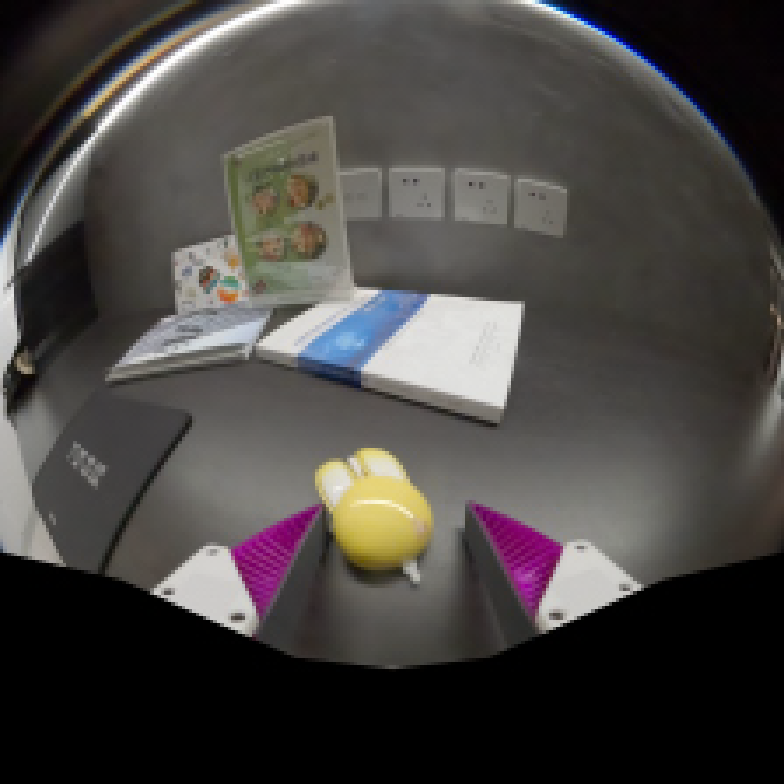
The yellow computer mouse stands 0.050 meters high.
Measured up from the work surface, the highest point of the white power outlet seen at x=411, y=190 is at 0.227 meters.
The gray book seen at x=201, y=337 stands 0.025 meters high.
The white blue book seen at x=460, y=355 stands 0.036 meters high.
